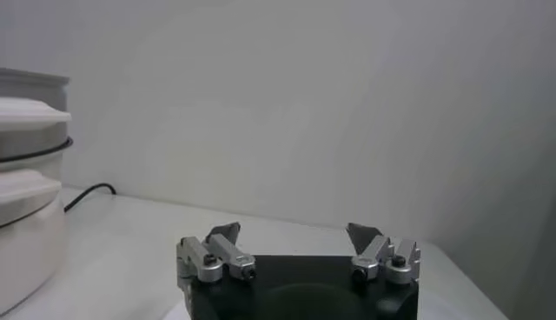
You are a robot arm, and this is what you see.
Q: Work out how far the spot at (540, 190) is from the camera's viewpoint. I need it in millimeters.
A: 517 millimeters
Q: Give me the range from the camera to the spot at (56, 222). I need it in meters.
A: 0.317 meters
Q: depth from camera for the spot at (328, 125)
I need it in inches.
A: 21.0 inches
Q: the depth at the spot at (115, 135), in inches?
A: 23.0 inches
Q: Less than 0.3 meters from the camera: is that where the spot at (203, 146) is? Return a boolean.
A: false
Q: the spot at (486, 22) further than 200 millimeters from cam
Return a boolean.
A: true
